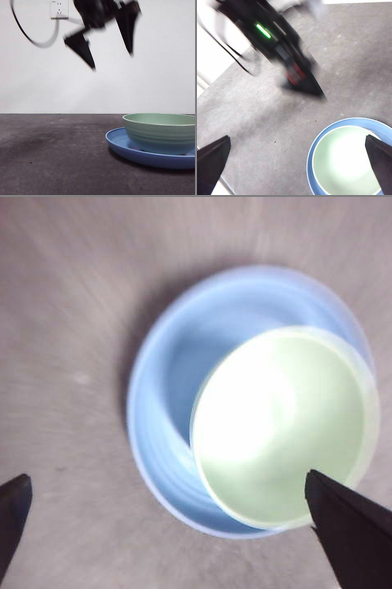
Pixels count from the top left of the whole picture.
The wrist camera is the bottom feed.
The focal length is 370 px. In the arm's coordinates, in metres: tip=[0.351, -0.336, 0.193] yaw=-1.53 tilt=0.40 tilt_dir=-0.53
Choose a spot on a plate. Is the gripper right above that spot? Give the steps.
Plate: at (172, 385)
Where the gripper would land: (128, 430)
Gap right in the picture ≈ 0.034 m
Gap up in the picture ≈ 0.032 m
Picture right, in the arm's axes = (cos(yaw), sin(yaw)) = (cos(-1.53), sin(-1.53)) = (0.041, -0.999)
Picture up, in the arm's axes = (-sin(yaw), cos(yaw)) = (0.999, 0.041)
Move = gap right * picture right + gap up * picture up = 0.034 * (0.041, -0.999) + 0.032 * (0.999, 0.041) = (0.033, -0.033) m
Target = tip + move = (0.351, -0.336) + (0.033, -0.033) = (0.384, -0.369) m
Length of the move = sqrt(0.033^2 + (-0.033)^2) = 0.047 m
Lined up (within 0.02 m)? 0.047 >= 0.02, so no
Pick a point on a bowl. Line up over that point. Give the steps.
Bowl: at (283, 426)
Where the gripper would land: (128, 430)
Gap right in the picture ≈ 0.129 m
Gap up in the picture ≈ -0.002 m
Picture right, in the arm's axes = (cos(yaw), sin(yaw)) = (cos(-1.53), sin(-1.53)) = (0.041, -0.999)
Picture up, in the arm's axes = (-sin(yaw), cos(yaw)) = (0.999, 0.041)
Move = gap right * picture right + gap up * picture up = 0.129 * (0.041, -0.999) + (-0.002) * (0.999, 0.041) = (0.003, -0.129) m
Target = tip + move = (0.351, -0.336) + (0.003, -0.129) = (0.354, -0.465) m
Length of the move = sqrt(0.003^2 + (-0.129)^2) = 0.129 m
Already lined up (within 0.02 m)? 0.129 >= 0.02, so no
